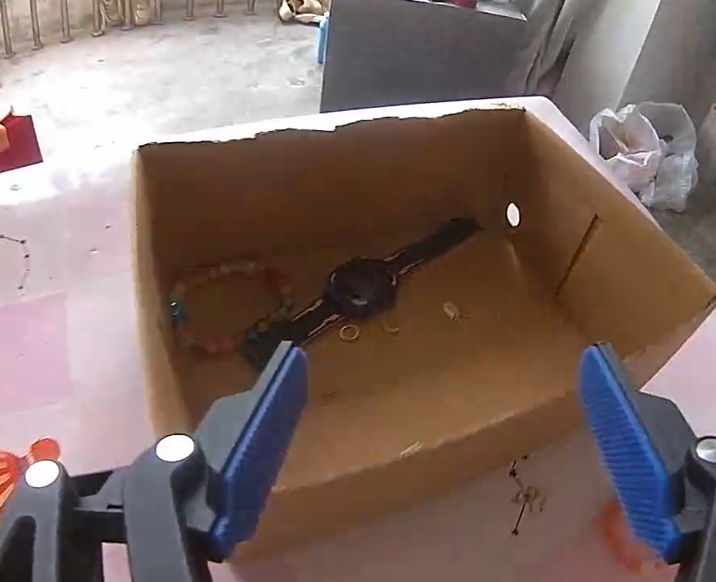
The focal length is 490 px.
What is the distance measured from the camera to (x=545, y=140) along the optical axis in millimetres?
339

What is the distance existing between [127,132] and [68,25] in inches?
37.34

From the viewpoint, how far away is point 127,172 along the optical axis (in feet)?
1.359

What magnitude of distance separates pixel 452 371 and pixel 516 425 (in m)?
0.114

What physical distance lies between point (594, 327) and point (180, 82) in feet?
5.116

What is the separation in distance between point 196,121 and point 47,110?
0.567 metres

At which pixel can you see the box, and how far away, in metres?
(638,246), 0.281 metres

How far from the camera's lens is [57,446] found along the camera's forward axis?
9.76 inches

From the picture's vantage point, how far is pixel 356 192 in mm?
350

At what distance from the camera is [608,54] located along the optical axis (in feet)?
4.240

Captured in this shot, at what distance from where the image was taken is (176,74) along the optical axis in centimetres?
150.8

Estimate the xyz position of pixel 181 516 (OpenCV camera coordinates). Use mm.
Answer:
(-28, 35, 68)

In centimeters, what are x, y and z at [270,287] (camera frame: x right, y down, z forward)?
(-6.2, -0.1, 34.6)

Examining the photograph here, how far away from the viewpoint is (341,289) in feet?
1.123

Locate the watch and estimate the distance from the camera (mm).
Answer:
(362, 290), 343 mm

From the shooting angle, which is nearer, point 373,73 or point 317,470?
point 317,470

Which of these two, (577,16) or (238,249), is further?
(577,16)

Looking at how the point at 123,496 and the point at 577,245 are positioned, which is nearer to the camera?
the point at 123,496

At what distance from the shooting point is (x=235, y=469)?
0.258 feet
